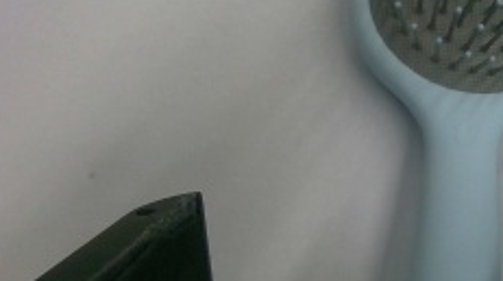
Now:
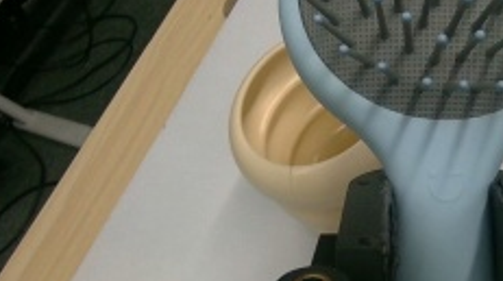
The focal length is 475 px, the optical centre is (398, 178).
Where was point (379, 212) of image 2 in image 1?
on the gripper
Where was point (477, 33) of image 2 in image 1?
moved
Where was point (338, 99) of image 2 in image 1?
moved
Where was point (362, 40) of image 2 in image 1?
moved
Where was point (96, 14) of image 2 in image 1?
out of view
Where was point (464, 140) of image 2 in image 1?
moved
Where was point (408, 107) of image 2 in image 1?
moved
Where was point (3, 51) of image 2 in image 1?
out of view
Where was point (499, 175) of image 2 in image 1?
on the gripper
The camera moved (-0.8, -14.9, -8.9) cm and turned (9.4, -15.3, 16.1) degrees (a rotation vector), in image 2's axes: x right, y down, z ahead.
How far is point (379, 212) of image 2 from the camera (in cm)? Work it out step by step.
Match in image 1: it moves with the camera, so can't triangulate
Depth ≈ 8.4 cm
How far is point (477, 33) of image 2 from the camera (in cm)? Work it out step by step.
Match in image 1: it moved, so can't triangulate
Depth ≈ 8.3 cm
